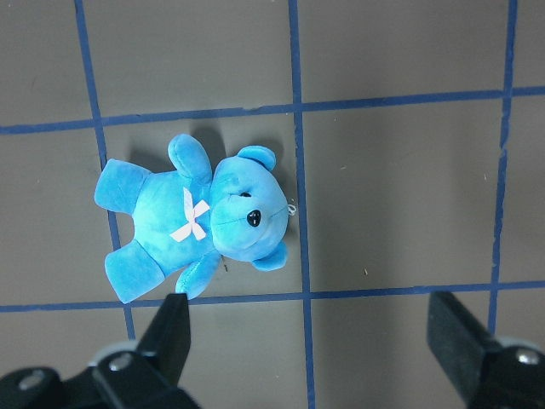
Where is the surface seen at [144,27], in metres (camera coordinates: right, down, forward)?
(-0.149, -0.204, 0.451)

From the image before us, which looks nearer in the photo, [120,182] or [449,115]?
[120,182]

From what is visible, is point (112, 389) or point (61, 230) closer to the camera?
point (112, 389)

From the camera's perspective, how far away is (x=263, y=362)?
20.24 inches

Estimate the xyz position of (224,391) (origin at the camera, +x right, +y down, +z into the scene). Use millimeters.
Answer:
(-67, 245, 522)

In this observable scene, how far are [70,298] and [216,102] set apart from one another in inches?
12.34

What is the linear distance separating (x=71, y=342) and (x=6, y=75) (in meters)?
0.341

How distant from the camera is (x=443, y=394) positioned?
51.1 cm

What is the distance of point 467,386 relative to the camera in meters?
0.116

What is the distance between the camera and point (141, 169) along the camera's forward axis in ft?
1.449

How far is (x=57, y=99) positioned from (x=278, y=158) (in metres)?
0.271

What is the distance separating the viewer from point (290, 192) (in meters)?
0.476

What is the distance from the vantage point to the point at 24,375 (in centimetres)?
9.8

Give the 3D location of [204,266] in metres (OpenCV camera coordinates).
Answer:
(-0.077, 0.067, 0.437)

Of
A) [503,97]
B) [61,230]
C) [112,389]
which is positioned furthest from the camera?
[61,230]

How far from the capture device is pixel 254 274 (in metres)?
0.495

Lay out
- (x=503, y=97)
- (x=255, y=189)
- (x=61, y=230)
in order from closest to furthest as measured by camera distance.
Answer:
(x=255, y=189) < (x=503, y=97) < (x=61, y=230)

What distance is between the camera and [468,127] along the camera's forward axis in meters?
0.459

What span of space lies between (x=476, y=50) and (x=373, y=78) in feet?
0.389

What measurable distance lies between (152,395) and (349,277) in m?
0.423

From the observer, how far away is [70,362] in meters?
0.522

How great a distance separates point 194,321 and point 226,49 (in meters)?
0.336

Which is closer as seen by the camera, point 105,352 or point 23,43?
point 23,43
